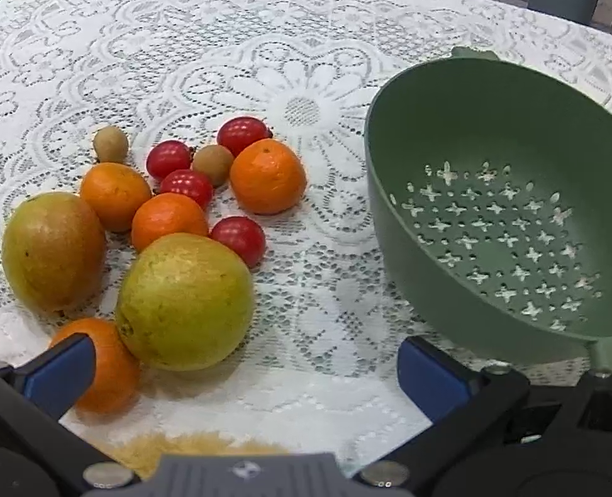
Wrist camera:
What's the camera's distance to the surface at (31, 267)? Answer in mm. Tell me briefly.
Depth: 203 mm.
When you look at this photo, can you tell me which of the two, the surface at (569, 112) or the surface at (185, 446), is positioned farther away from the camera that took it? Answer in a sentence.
That would be the surface at (569, 112).
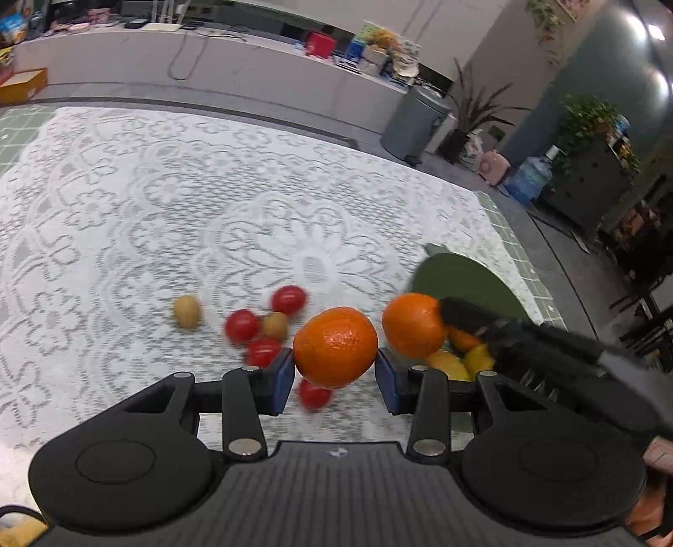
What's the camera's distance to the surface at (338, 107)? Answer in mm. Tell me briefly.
Depth: 1555 mm.
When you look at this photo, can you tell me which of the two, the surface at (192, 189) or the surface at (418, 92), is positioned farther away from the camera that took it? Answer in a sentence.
That would be the surface at (418, 92).
